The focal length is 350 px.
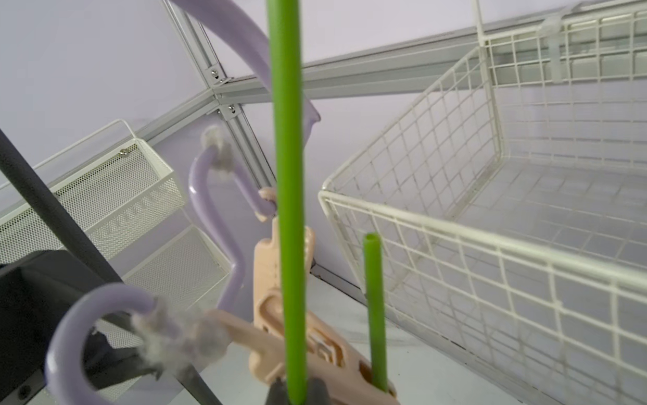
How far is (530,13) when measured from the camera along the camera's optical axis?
0.225 meters

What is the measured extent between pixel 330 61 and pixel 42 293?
0.314 metres

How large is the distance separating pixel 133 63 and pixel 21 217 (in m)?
0.266

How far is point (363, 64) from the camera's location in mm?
324

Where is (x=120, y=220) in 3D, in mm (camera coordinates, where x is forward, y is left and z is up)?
(423, 259, -21)

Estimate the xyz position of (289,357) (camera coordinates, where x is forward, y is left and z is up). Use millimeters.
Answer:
(74, 7, -30)

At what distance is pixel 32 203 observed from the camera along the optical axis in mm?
242

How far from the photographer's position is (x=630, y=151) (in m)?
0.231

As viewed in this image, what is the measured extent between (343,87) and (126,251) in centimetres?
44.6

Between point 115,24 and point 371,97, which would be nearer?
point 371,97

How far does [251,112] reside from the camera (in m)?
0.612

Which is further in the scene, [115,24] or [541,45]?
[115,24]

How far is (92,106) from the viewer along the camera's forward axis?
50.3 centimetres

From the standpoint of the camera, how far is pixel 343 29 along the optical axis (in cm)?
34.0

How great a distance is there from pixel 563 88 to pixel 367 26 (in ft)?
0.533

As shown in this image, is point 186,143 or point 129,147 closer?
point 129,147

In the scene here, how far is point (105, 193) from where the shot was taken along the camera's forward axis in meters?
0.516
